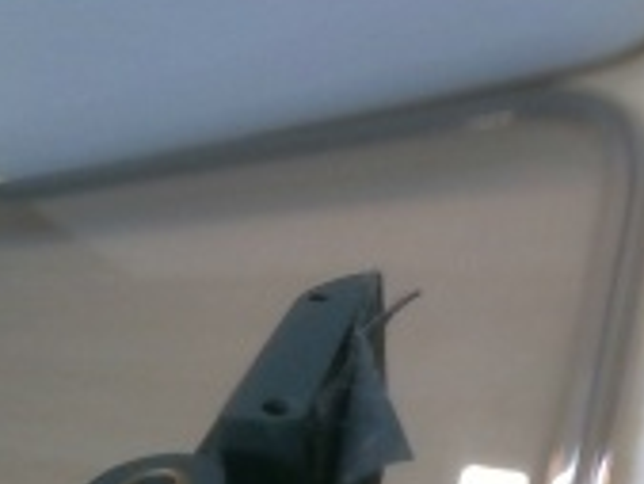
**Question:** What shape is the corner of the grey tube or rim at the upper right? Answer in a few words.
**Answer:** A rounded bend

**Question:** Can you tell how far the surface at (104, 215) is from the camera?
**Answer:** About 29.9 centimeters.

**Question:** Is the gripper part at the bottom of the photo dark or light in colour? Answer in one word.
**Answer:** Dark

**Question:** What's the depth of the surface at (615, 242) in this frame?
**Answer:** About 16.6 centimeters.

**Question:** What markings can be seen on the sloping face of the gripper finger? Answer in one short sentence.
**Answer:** It has two small dark holes.

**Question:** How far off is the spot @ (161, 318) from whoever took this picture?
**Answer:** About 24.5 centimeters.

